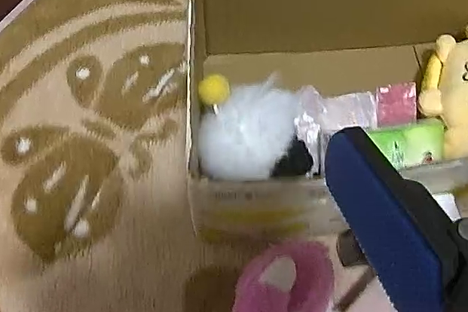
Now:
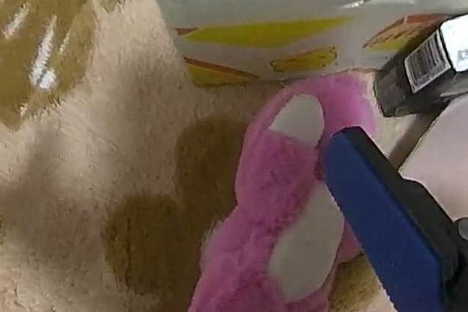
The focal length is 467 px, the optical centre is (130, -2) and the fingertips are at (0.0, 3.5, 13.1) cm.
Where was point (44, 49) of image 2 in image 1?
[77, 202]
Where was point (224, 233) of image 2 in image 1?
out of view
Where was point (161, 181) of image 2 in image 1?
[171, 310]
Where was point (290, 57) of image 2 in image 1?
[276, 227]
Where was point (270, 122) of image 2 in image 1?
[259, 275]
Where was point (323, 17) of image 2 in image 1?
[302, 208]
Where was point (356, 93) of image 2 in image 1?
[321, 254]
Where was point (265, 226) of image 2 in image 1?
out of view
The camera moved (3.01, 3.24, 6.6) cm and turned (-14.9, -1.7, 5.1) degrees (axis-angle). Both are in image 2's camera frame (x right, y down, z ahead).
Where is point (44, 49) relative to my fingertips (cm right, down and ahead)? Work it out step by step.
In image 1: (77, 202)
Lens distortion: large, but it mostly cancels out here
With the camera's turn undone = (77, 202) rotated by (14.9, 1.7, -5.1) degrees = (106, 72)
Parallax in x = 106 − 44 = 62 px
Pixels from centre = 106 − 130 = -24 px
Depth = (focal length × move right − pixels from centre × move ahead) ÷ parallax = (467 × 3.01 − (-24) × 6.6) ÷ 62 = (1405.67 − (-158.4)) ÷ 62 = 1564.07 ÷ 62 = 25.2 cm
Right of the camera = (x − centre x) × depth ÷ focal length = (44 − 130) × 25.2 ÷ 467 = -4.6 cm
Down from the camera = (y − centre y) × depth ÷ focal length = (49 − (-2)) × 25.2 ÷ 467 = 2.8 cm
Offset = (right, down, depth) − fingertips = (-4.6, 2.8, 25.2) − (0.0, 3.5, 13.1) = (-4.6, -0.7, 12.1) cm
Is that point where the fingertips would close? no
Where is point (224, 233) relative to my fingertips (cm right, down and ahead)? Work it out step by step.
In image 1: out of view, so can't triangulate
Depth ≈ 14.4 cm
Right of the camera ≈ 3.2 cm
Down from the camera ≈ 8.1 cm
Offset = (right, down, depth) − fingertips = (3.2, 8.1, 14.4) − (0.0, 3.5, 13.1) = (3.2, 4.6, 1.3) cm
Is that point where the fingertips would close? no
